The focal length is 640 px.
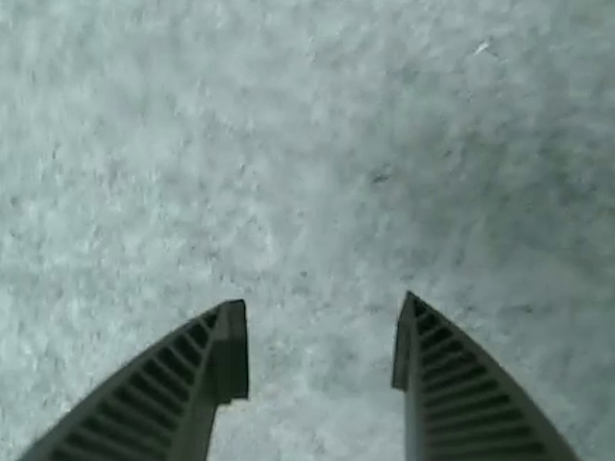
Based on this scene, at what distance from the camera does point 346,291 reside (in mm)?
210

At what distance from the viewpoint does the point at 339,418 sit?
209 millimetres

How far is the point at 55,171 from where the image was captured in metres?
0.223

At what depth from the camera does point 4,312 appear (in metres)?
0.223

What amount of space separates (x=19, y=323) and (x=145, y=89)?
0.307ft

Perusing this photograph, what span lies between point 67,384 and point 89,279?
3.7 centimetres

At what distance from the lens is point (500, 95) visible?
20.7 cm

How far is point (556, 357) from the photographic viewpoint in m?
0.201

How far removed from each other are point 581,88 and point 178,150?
133 mm

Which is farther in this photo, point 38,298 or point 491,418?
point 38,298

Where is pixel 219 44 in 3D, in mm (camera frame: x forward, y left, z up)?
(218, 31, 65)

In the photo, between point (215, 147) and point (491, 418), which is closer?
point (491, 418)

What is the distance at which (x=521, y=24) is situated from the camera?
8.13 inches

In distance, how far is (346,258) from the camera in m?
0.211

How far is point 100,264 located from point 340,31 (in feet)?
0.377

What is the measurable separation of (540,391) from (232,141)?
127 mm

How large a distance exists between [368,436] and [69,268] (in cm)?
11.6

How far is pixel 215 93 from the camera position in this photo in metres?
0.218

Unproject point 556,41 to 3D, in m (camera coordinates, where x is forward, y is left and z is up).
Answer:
(0.205, -0.079, 0.060)

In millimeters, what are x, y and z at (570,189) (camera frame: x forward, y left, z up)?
(203, -82, 13)

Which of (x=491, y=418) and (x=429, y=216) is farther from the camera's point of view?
(x=429, y=216)
